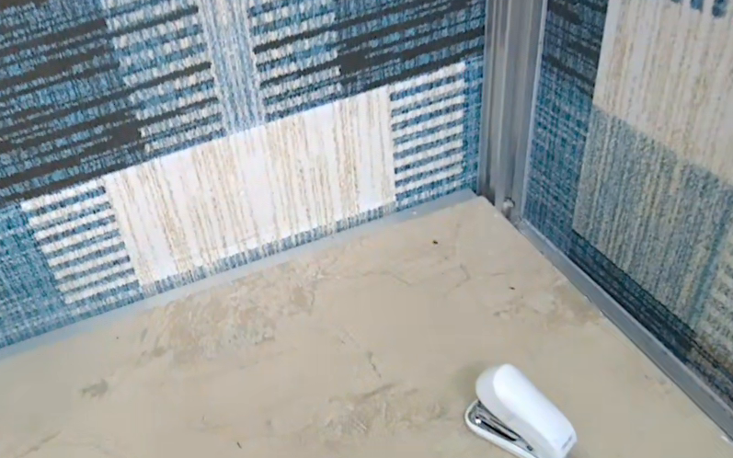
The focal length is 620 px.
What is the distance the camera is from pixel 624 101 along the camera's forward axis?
490 mm

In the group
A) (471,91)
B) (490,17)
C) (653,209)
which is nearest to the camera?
(653,209)

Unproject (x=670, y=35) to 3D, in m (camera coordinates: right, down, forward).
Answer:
(0.179, -0.109, 0.440)

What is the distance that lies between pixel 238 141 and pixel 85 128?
127 mm

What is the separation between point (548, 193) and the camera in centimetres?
60.5

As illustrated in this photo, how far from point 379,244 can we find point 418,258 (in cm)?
4.0

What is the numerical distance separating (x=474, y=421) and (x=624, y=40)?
26.2cm

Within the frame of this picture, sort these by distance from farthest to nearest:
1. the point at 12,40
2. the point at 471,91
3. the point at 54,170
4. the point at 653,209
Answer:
the point at 471,91, the point at 653,209, the point at 54,170, the point at 12,40

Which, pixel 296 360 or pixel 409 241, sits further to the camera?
pixel 409 241

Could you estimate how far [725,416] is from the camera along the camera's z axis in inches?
18.33

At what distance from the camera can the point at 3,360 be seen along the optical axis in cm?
47.3

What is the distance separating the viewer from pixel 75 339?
489mm

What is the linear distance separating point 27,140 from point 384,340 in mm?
312

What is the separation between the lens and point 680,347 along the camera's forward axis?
50.6 cm

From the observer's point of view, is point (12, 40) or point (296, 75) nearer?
point (12, 40)

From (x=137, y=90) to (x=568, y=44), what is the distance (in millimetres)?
334

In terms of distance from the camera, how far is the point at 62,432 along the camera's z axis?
0.416m

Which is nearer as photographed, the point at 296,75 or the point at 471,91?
the point at 296,75

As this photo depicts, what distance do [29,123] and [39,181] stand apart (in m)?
0.046

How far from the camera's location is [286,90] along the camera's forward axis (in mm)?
521

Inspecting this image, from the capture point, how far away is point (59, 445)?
40.7cm

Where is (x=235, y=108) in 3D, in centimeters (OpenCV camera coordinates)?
(-11.1, -9.2, 50.9)

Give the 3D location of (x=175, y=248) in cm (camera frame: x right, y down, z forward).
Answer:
(-17.7, 1.7, 54.6)
